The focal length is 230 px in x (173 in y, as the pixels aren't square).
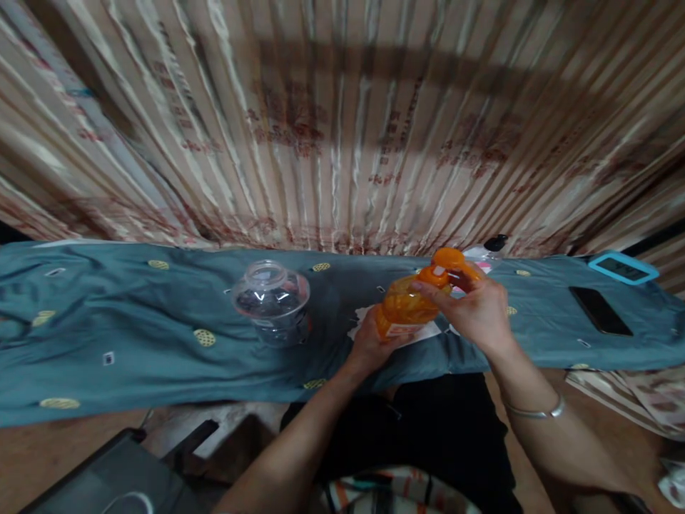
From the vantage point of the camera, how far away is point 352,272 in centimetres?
52.5

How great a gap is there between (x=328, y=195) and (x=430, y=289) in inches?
28.11

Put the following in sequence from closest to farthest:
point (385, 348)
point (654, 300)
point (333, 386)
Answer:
point (333, 386) → point (385, 348) → point (654, 300)

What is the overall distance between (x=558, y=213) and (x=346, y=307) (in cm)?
113.0

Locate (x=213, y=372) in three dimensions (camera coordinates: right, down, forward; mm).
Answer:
(-186, 225, 363)

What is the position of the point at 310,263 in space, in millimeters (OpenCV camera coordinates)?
(-71, 22, 549)

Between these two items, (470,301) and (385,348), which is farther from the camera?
(385,348)

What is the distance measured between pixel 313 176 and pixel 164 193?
561 mm

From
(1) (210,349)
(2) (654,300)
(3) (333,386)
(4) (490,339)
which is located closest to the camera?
(4) (490,339)

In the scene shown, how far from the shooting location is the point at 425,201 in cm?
83.4

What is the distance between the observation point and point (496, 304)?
0.659ft

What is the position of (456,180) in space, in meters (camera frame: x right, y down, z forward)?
(0.387, -0.347, 0.737)

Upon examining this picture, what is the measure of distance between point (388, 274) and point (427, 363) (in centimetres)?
24.8

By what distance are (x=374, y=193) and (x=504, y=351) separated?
0.749 metres

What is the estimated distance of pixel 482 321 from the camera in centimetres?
20.1

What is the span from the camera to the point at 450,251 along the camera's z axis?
21.0 centimetres

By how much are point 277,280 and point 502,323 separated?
9.28 inches

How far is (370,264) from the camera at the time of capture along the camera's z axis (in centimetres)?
55.0

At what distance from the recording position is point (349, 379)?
0.313 m

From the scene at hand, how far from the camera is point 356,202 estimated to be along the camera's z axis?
0.846m

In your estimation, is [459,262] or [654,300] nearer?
[459,262]

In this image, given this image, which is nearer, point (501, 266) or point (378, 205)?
point (501, 266)

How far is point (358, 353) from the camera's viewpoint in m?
0.341
